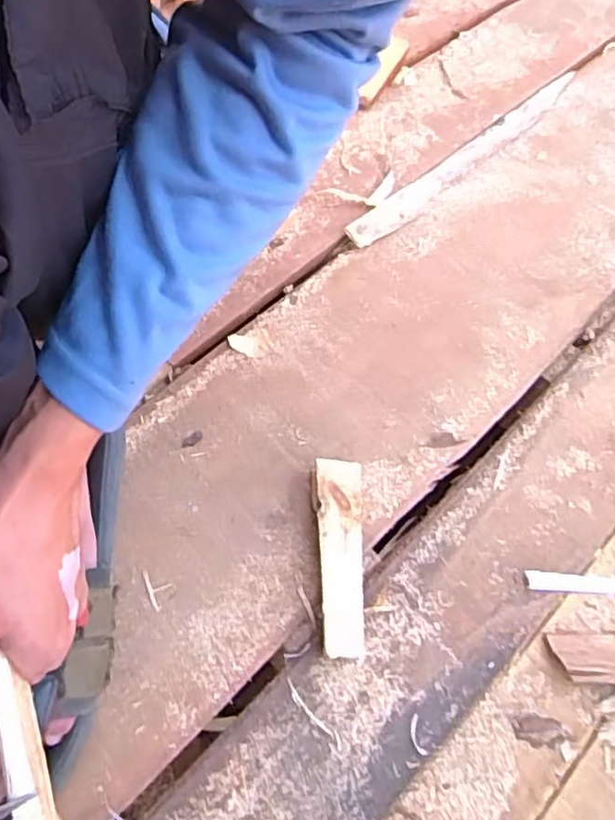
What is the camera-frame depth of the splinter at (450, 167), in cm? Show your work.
Edges: (346, 235), (576, 74)
Real size across the line of sight ≈ 26.7 cm
Size in pixels = sqrt((576 - 346)^2 + (235 - 74)^2) = 281 px
Focal length ≈ 660 px
Distance from the camera = focal length * real size / size in pixels = 660 * 26.7 / 281 = 62.7 cm
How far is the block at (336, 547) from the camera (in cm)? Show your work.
Edges: (337, 460), (341, 658)
Real size across the line of sight ≈ 12.5 cm
Size in pixels = sqrt((341 - 337)^2 + (658 - 460)^2) = 198 px
Distance from the camera = focal length * real size / size in pixels = 660 * 12.5 / 198 = 41.7 cm
